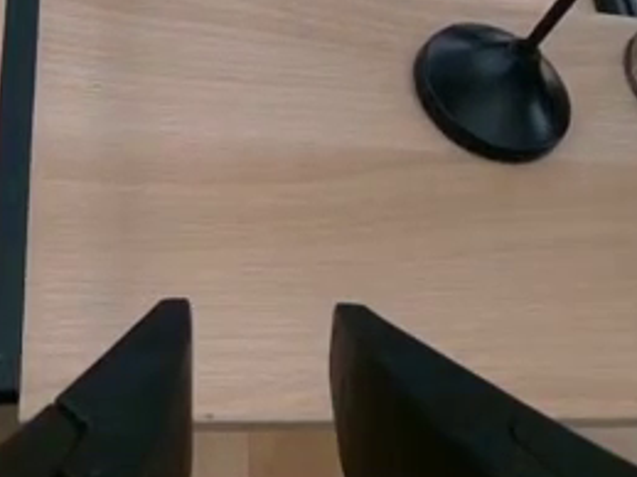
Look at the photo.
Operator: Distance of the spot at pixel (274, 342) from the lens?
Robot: About 0.261 m.
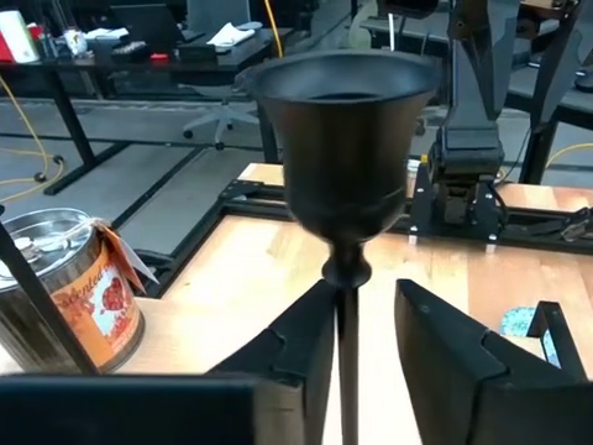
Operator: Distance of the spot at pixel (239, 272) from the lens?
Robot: About 0.563 m.
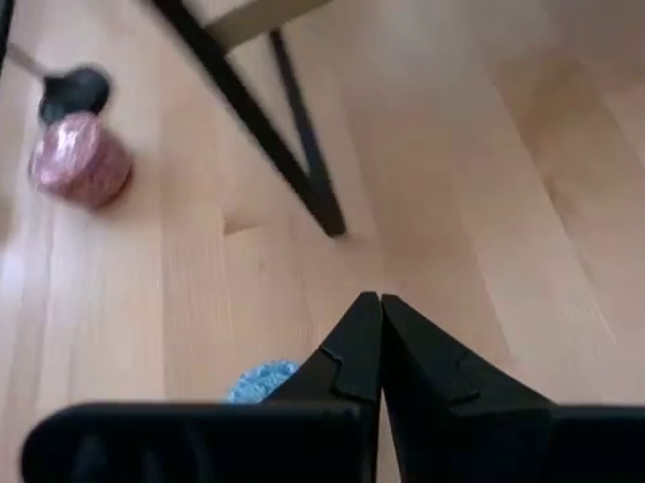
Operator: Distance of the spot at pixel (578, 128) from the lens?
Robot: About 0.226 m.
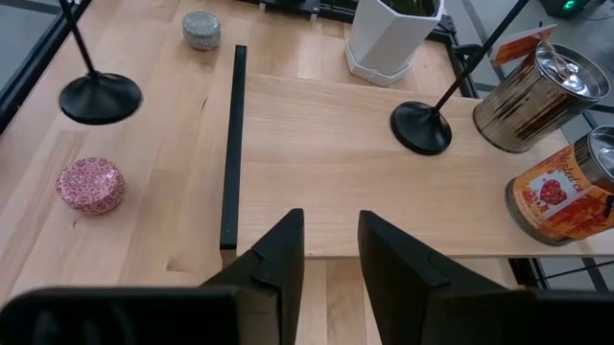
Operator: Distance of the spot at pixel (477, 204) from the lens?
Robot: About 0.296 m.
